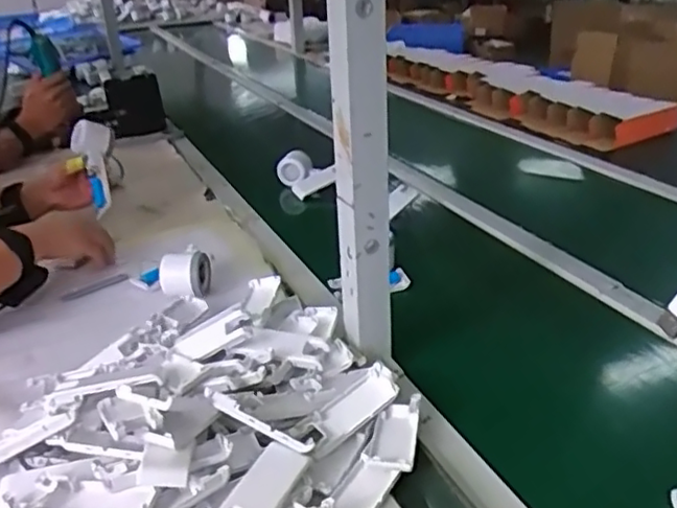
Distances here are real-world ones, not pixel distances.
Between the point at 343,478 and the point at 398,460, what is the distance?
50 millimetres

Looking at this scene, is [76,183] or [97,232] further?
[76,183]

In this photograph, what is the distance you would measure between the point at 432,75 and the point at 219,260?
127.8 centimetres

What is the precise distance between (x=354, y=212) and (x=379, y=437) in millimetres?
212

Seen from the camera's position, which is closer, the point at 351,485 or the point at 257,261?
the point at 351,485

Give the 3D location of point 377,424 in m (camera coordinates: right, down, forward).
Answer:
(0.036, 0.158, 0.594)

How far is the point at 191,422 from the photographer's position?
0.54 m

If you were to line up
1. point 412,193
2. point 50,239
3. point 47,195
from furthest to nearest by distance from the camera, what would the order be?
point 412,193 > point 47,195 > point 50,239

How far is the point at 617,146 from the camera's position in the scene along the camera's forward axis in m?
1.35

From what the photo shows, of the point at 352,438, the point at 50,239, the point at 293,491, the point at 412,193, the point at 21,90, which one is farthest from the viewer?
the point at 21,90

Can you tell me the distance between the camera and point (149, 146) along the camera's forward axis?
1.45 metres

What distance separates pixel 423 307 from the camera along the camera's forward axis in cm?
84.6

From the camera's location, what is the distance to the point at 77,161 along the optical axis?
1004 millimetres

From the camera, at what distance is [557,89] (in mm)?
1762

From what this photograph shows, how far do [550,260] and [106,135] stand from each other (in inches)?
27.67

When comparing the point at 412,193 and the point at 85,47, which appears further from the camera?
the point at 85,47

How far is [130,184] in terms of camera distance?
130.2 cm

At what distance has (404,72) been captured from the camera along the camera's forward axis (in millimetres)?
2012

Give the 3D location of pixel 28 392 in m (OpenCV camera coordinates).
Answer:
(-0.308, 0.138, 0.641)

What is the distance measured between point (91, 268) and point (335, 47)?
523 millimetres

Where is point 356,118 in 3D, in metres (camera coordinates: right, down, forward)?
(0.017, -0.124, 0.588)

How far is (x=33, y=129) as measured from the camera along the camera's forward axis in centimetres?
142.9

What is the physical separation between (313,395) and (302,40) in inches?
86.88
